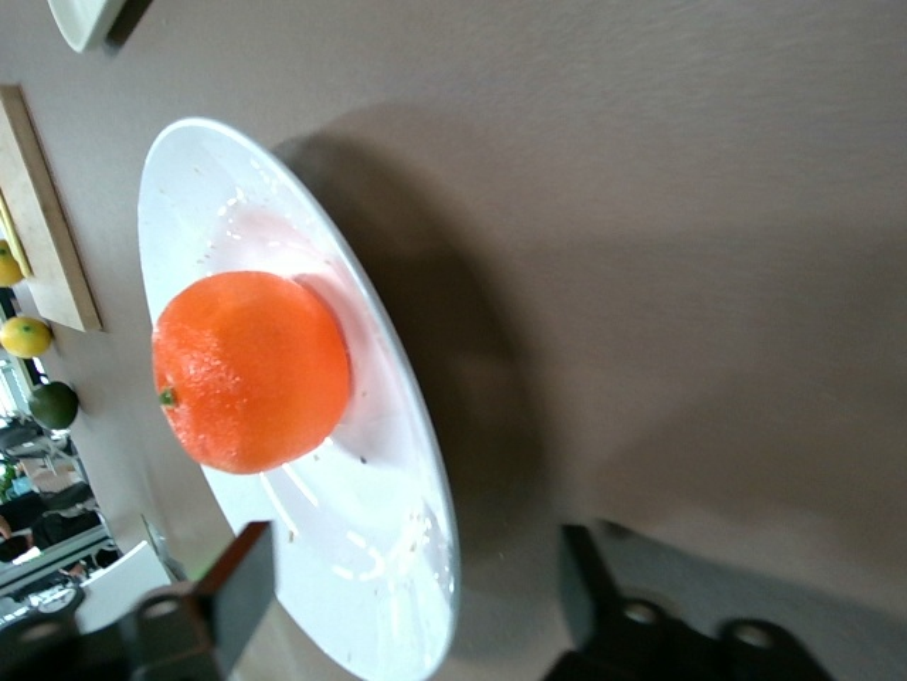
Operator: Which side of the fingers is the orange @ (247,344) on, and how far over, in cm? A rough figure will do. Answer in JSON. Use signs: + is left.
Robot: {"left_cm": 6}
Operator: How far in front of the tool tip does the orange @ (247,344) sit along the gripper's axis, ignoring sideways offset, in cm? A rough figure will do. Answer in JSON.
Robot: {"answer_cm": 2}
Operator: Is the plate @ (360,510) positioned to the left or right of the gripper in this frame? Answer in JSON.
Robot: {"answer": "left"}
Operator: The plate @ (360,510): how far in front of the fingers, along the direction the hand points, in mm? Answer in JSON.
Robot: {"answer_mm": 64}
